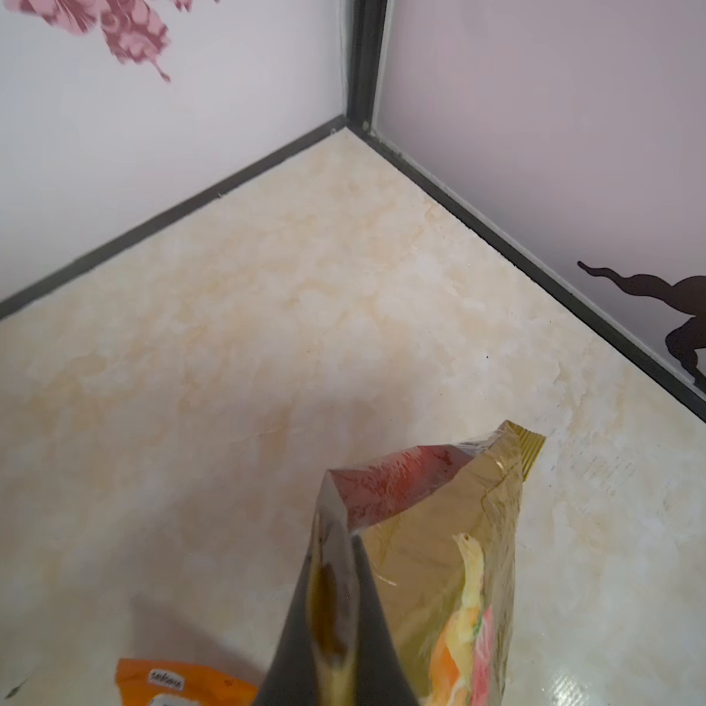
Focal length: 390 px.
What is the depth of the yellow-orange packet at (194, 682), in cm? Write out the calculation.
Real size ≈ 8.0 cm
Edge pixels: (116, 682), (244, 682)
Size in the image = 244 − 116 = 128 px
Distance = focal length × real size / size in the image = 390 × 8.0 / 128 = 24.4 cm
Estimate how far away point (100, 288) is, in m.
0.428
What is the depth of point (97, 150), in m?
0.419
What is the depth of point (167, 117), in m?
0.447
